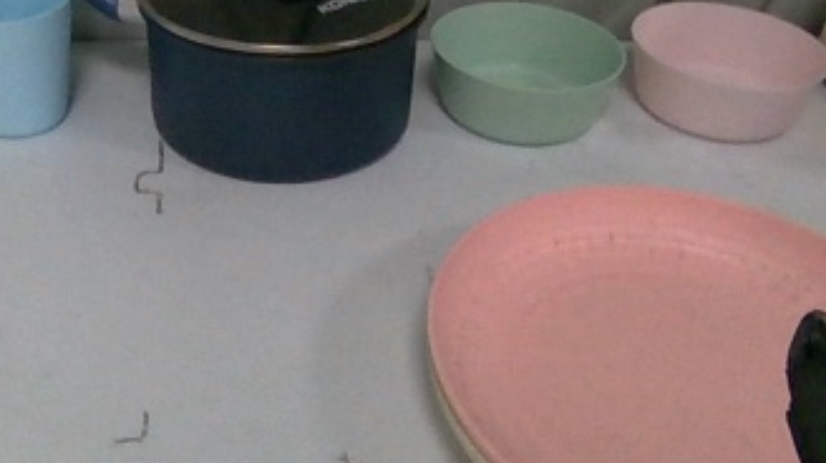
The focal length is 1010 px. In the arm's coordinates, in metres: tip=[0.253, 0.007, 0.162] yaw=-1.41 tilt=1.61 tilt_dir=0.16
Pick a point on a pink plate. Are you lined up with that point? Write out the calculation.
Pink plate: pixel (708, 358)
Spot straight below the gripper: below the picture
Gap right in the picture ≈ 0.194 m
Gap up in the picture ≈ 0.258 m
Picture right, in the arm's axes = (cos(yaw), sin(yaw)) = (cos(-1.41), sin(-1.41)) = (0.160, -0.987)
Picture up, in the arm's axes = (-sin(yaw), cos(yaw)) = (0.987, 0.160)
Move = gap right × picture right + gap up × picture up = 0.194 × (0.160, -0.987) + 0.258 × (0.987, 0.160) = (0.286, -0.150) m
New position = tip + move = (0.253, 0.007) + (0.286, -0.150) = (0.539, -0.143) m
Length of the move = √(0.286² + (-0.150)²) = 0.323 m
Lined up (within 0.02 m)? 0.323 ≥ 0.02, so no
